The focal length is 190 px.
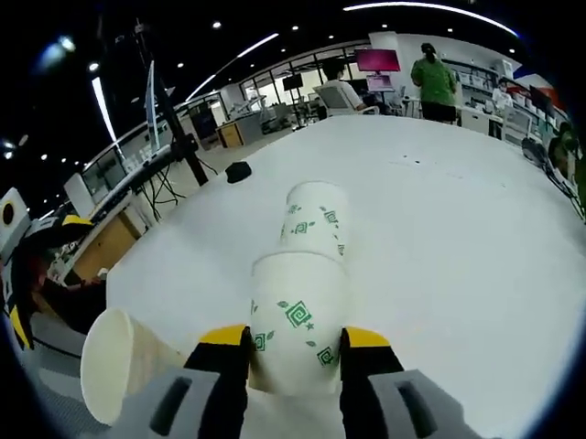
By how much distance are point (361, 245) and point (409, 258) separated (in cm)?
5.6

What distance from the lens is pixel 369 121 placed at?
677 mm

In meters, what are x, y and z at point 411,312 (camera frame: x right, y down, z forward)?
(0.099, 0.065, 0.131)

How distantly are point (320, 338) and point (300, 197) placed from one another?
0.334 ft

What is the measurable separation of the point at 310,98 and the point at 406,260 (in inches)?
211.79

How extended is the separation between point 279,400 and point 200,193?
19.41 inches

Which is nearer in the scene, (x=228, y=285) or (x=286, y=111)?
(x=228, y=285)

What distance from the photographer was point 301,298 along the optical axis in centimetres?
9.7

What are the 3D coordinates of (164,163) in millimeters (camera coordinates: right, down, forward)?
(-332, -185, 390)

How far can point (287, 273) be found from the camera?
0.341 ft

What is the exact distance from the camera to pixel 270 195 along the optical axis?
341 mm

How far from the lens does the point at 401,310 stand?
136 millimetres

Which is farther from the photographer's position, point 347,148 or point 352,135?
point 352,135

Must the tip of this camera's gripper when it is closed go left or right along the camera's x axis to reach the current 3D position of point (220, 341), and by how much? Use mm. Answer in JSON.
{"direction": "left", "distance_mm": 48}

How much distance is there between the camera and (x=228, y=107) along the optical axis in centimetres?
469.8

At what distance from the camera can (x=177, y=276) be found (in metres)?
0.239

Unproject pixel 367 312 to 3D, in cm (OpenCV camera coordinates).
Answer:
(6.2, 6.5, 14.5)

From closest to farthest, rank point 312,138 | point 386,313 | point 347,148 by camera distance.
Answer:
point 386,313, point 347,148, point 312,138

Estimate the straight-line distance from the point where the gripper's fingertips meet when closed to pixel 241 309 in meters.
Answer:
0.083

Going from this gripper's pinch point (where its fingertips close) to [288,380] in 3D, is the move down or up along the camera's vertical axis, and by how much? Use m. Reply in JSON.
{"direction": "down", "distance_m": 0.017}

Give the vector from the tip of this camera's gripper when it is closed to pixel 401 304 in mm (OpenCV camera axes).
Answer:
(81, 4, 12)

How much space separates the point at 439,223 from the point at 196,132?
660.4 cm

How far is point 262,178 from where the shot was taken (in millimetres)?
413

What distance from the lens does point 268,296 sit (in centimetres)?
10.1

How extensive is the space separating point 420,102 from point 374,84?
0.874 m

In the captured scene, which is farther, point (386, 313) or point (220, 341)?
point (386, 313)

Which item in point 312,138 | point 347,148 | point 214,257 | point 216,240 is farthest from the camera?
point 312,138
